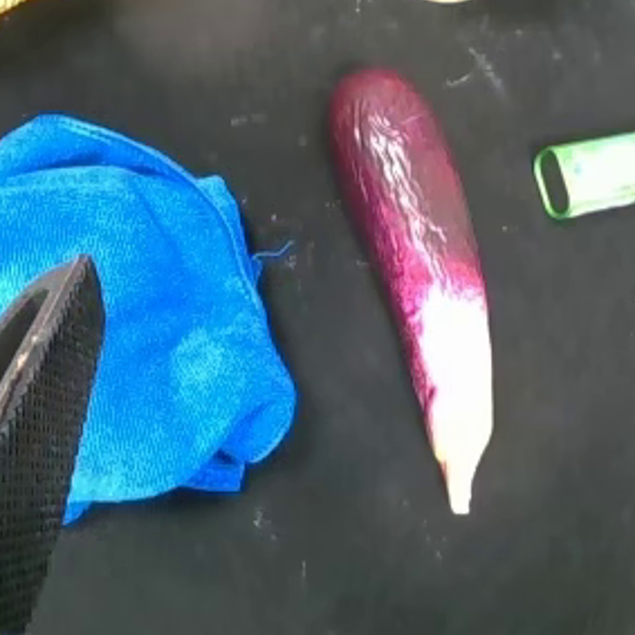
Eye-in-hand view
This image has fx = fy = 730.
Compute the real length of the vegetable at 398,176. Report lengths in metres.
About 0.149 metres
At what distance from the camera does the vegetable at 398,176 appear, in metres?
About 0.268 metres
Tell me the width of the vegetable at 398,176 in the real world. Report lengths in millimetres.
About 35 millimetres
